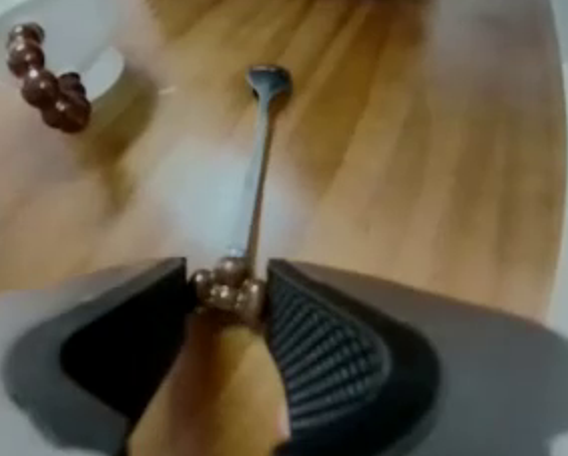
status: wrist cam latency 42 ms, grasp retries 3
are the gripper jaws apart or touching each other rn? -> apart
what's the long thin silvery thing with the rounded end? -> a spoon
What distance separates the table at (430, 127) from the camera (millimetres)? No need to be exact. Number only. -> 145
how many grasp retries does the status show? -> 3
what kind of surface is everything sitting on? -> a wood-grain tabletop
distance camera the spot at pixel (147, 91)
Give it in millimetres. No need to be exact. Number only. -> 161
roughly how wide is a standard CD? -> A standard CD is about 12 cm across.
